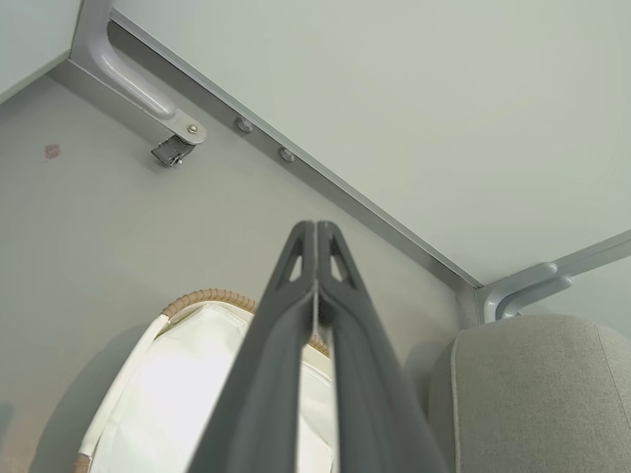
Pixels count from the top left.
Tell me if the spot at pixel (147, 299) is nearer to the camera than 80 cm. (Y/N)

Y

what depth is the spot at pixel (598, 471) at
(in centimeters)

42.0

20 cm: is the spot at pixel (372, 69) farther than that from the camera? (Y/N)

Y

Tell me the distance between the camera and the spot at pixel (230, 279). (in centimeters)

57.4

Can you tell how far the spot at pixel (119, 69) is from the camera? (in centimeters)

48.8

